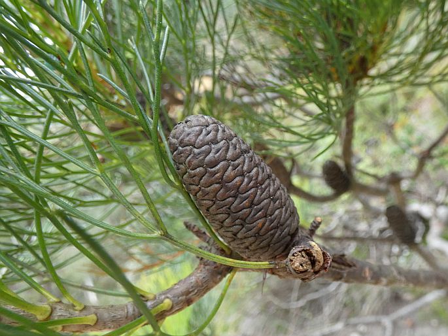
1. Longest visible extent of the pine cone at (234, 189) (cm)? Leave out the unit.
3.8
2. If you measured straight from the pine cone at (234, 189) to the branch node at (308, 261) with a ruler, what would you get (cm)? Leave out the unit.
2.3
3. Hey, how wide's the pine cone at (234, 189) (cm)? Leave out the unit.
1.8
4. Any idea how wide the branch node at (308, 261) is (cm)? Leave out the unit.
1.0
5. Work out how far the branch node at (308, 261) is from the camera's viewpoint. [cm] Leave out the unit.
14.6
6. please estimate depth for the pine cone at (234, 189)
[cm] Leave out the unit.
14.4
